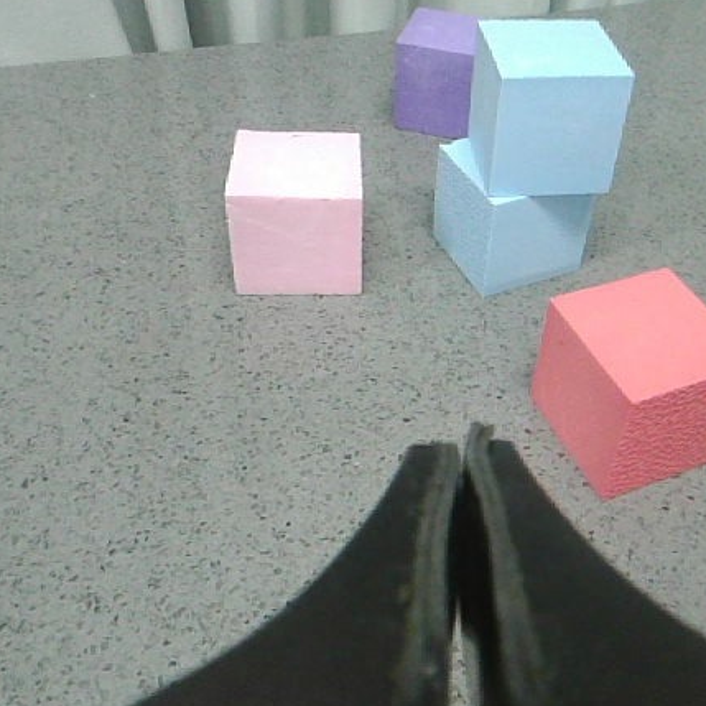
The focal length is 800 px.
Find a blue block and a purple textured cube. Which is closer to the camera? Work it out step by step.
Blue block: at (550, 78), depth ≈ 34.8 cm
Purple textured cube: at (436, 40), depth ≈ 51.2 cm
Comparison: 34.8 < 51.2
Answer: blue block
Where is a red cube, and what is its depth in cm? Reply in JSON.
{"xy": [642, 374], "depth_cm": 30.3}
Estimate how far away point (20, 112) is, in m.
0.520
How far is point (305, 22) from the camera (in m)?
0.669
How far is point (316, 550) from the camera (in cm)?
30.4
